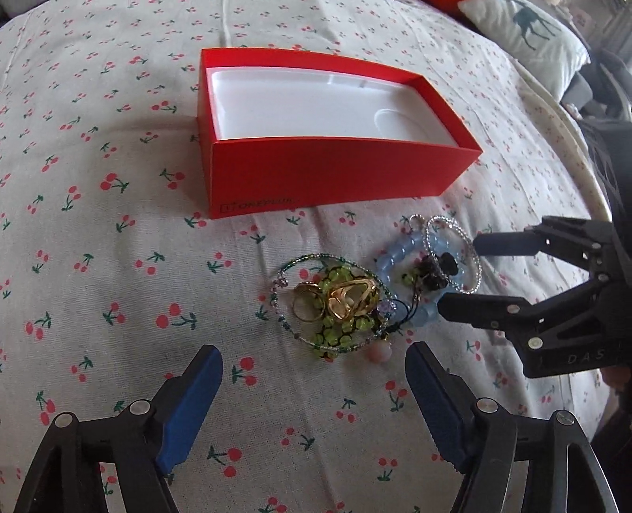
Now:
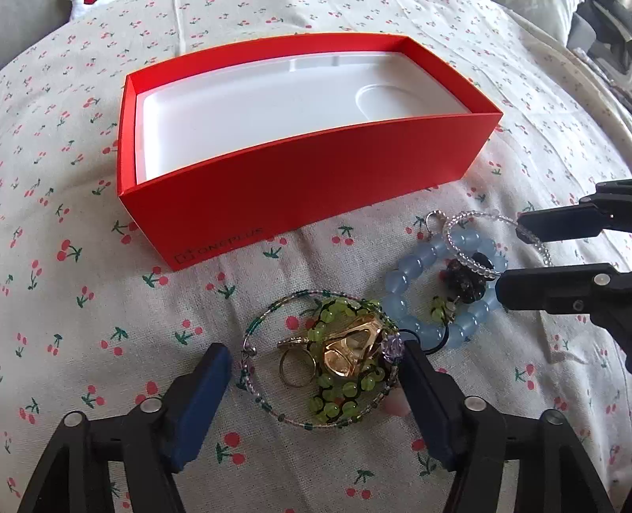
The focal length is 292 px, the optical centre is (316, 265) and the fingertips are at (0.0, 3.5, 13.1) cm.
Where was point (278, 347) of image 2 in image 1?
[295, 288]
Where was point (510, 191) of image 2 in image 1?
[476, 214]
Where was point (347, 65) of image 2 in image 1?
[370, 89]
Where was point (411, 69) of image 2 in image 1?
[418, 102]
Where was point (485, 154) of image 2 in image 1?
[462, 180]
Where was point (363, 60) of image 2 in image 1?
[383, 88]
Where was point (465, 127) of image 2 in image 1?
[450, 157]
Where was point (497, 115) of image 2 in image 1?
[477, 151]
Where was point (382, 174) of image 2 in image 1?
[386, 178]
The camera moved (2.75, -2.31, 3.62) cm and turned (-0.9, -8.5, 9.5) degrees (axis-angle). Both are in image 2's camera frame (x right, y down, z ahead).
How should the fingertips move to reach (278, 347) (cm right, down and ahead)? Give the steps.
Match in image 1: (295, 288)
Lens distortion: small
Without the rotation = (295, 288) rotated by (0.9, 8.5, -9.5) degrees = (342, 283)
Disparity in x = 342 - 278 = 64 px
Pixels from centre = 342 - 316 = 26 px
Depth = (focal length × move right - pixels from centre × move ahead) / disparity = (292 × 2.75 - 26 × 3.62) / 64 = (803 - 94.12) / 64 = 708.88 / 64 = 11.1 cm
Right of the camera = (x - centre x) × depth / focal length = (278 - 316) × 11.1 / 292 = -1.4 cm
Down from the camera = (y - centre y) × depth / focal length = (347 - 265) × 11.1 / 292 = 3.1 cm
From the fingertips = (right, down, depth) - fingertips = (-1.4, 3.1, 11.1) - (0.0, 3.5, 13.1) = (-1.4, -0.4, -2.0) cm
Would closing now pinch that exact spot? yes
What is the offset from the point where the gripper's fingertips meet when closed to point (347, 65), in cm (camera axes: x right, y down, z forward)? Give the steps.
Match in image 1: (370, 89)
Lens distortion: large, but it mostly cancels out here
Without the rotation = (370, 89) rotated by (0.9, 8.5, -9.5) degrees = (385, 66)
Disparity in x = 385 - 347 = 38 px
Pixels from centre = 385 - 316 = 69 px
Depth = (focal length × move right - pixels from centre × move ahead) / disparity = (292 × 2.75 - 69 × 3.62) / 38 = (803 - 249.78) / 38 = 553.22 / 38 = 14.6 cm
Right of the camera ≈ 1.9 cm
Down from the camera ≈ -12.2 cm
From the fingertips = (right, down, depth) - fingertips = (1.9, -12.2, 14.6) - (0.0, 3.5, 13.1) = (1.9, -15.7, 1.5) cm
Would closing now pinch that exact spot? no
